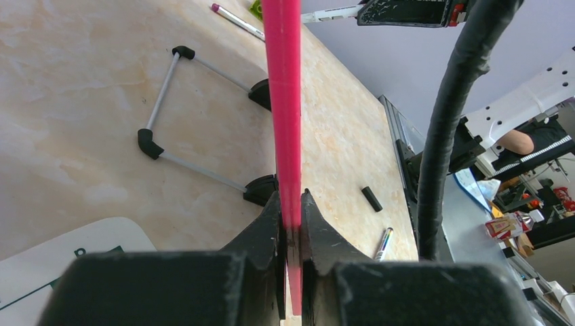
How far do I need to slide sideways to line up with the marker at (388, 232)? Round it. Right by 14cm
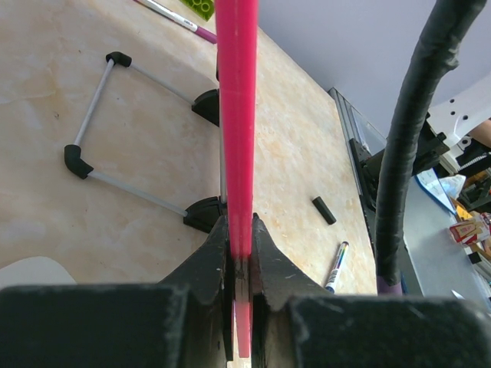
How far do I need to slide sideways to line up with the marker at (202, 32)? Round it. Left by 6cm
